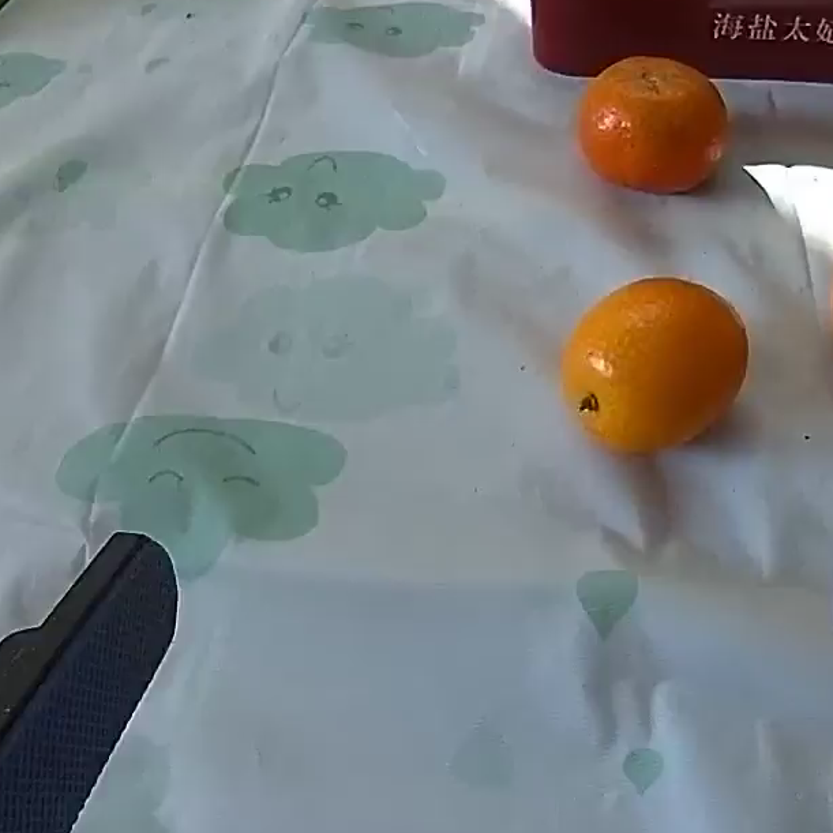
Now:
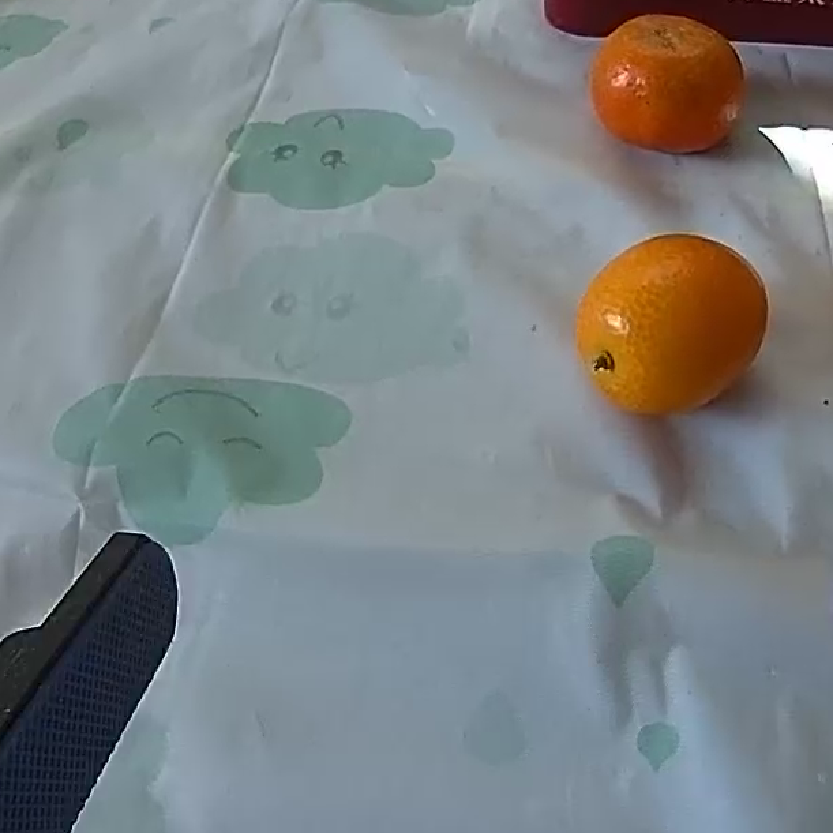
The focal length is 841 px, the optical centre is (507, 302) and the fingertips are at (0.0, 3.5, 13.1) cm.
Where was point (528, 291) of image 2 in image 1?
[517, 330]
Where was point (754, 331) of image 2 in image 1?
[735, 372]
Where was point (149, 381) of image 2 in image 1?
[150, 420]
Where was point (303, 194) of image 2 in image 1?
[297, 236]
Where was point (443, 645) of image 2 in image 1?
[435, 675]
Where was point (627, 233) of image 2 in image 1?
[613, 274]
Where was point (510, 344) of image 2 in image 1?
[499, 382]
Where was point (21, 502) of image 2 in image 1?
[26, 535]
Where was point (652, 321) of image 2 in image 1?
[634, 364]
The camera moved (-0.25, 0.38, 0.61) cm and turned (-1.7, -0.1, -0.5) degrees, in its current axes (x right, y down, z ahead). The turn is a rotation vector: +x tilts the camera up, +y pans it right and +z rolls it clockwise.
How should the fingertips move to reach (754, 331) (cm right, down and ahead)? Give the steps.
Match in image 1: (735, 372)
Lens distortion: too large to triangulate
Depth by eye ≈ 16.5 cm
Right of the camera ≈ 5.0 cm
Down from the camera ≈ 0.6 cm
From the fingertips = (right, down, depth) - fingertips = (5.0, 0.6, 16.5) - (0.0, 3.5, 13.1) = (5.0, -2.9, 3.4) cm
Between the fingers? no
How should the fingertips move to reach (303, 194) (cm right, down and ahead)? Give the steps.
Match in image 1: (297, 236)
Lens distortion: too large to triangulate
Depth by eye ≈ 22.5 cm
Right of the camera ≈ -5.6 cm
Down from the camera ≈ -3.0 cm
From the fingertips = (right, down, depth) - fingertips = (-5.6, -3.0, 22.5) - (0.0, 3.5, 13.1) = (-5.6, -6.5, 9.4) cm
Between the fingers? no
